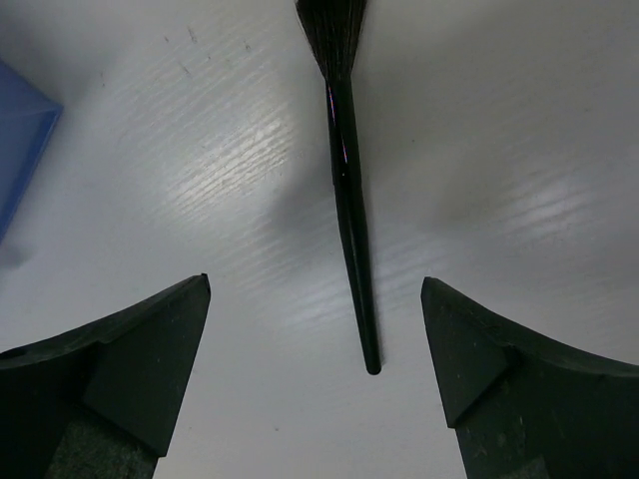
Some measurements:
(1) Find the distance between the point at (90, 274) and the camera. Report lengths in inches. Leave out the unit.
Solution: 8.4
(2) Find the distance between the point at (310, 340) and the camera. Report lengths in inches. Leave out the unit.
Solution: 8.1
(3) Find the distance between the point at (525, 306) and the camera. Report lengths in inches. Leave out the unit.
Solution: 7.0
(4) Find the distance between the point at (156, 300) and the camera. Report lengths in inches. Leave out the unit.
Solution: 4.5
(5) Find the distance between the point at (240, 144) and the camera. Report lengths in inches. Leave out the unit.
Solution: 6.6
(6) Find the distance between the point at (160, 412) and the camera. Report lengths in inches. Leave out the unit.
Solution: 4.3
